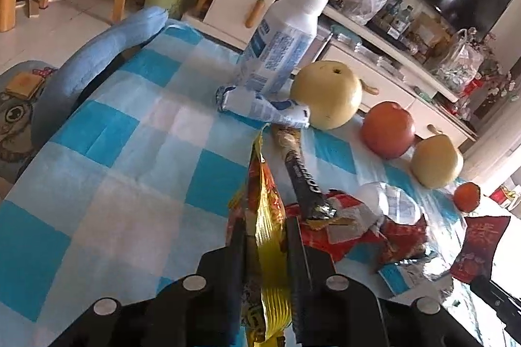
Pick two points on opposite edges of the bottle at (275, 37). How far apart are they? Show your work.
True size ~ 5.6 cm
Endpoints: (257, 27), (304, 54)
Apparent size = sqrt((304 - 257)**2 + (54 - 27)**2) = 54 px
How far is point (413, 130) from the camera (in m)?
0.36
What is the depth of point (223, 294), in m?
0.07
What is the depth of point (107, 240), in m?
0.15
